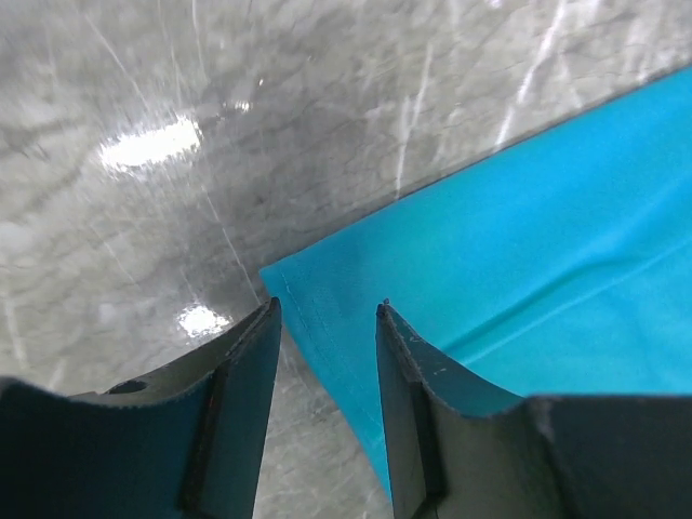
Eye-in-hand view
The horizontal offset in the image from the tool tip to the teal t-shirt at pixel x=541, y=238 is 102mm to the right.
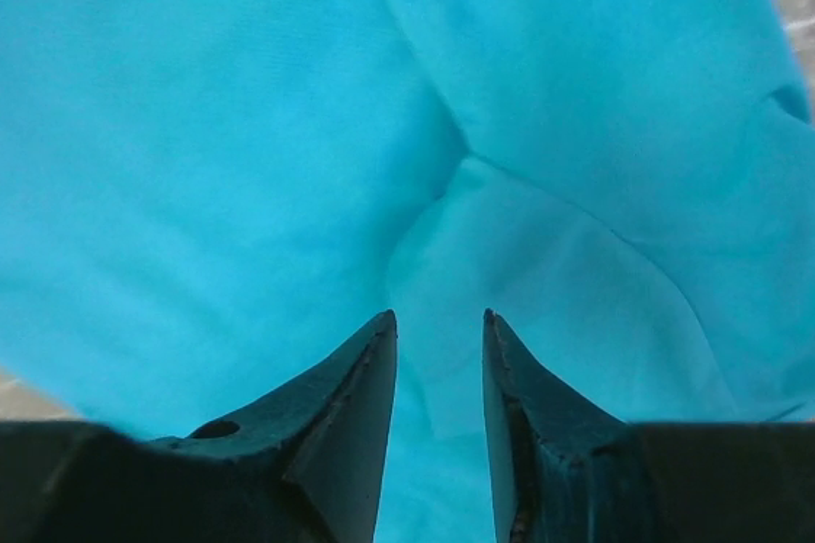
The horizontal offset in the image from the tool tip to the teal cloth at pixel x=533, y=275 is 34mm to the right.
